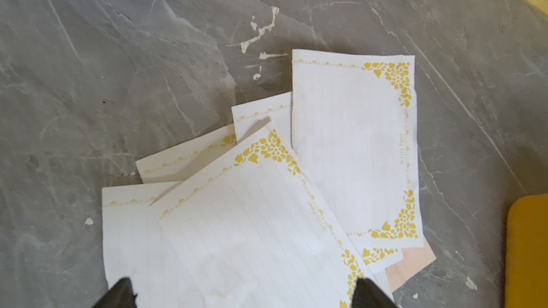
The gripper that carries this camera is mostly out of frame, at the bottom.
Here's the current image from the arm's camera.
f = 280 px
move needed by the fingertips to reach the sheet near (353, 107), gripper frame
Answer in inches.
3.6 inches right, 0.2 inches up, 5.8 inches forward.
